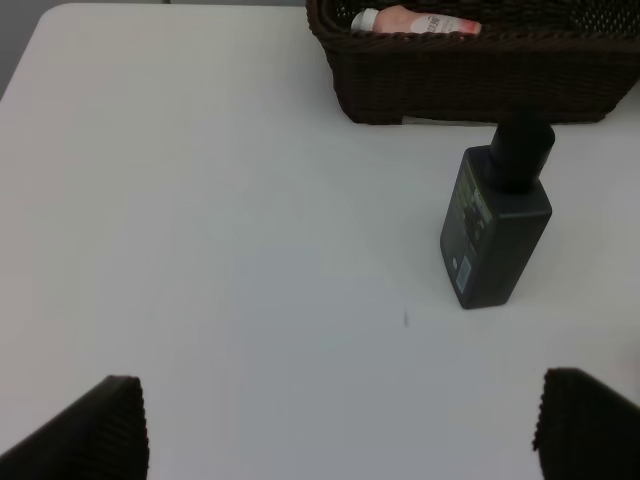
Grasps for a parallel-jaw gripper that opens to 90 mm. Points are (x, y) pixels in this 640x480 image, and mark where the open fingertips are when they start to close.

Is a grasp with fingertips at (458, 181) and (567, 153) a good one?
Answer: Yes

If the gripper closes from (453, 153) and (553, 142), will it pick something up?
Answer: Yes

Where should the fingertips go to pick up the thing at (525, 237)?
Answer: [[457, 167], [567, 193]]

